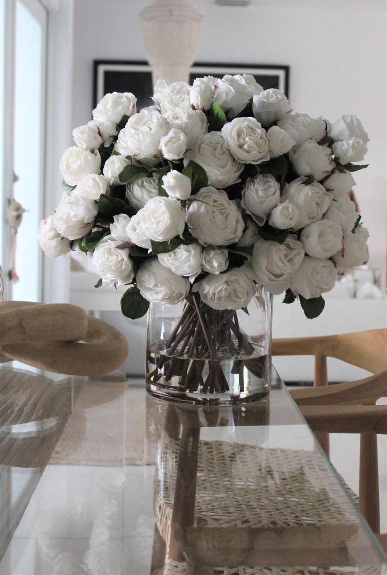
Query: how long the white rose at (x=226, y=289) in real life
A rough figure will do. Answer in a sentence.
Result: I make the white rose at (x=226, y=289) about 0.1 m.
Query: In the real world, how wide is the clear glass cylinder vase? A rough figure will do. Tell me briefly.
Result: Somewhere near 0.2 m.
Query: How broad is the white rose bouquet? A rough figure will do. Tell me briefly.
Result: Just about 0.5 m.
